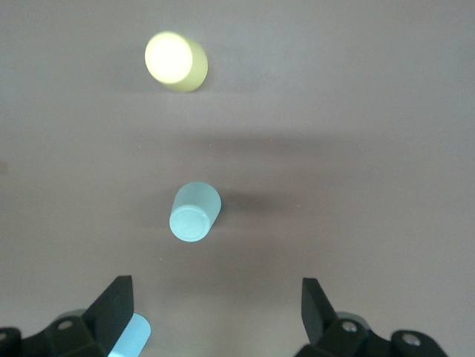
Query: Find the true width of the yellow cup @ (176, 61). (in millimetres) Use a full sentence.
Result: The real-world width of the yellow cup @ (176, 61) is close to 61 mm.
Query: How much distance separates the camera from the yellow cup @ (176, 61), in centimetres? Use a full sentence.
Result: The distance from the camera to the yellow cup @ (176, 61) is 33.2 cm.
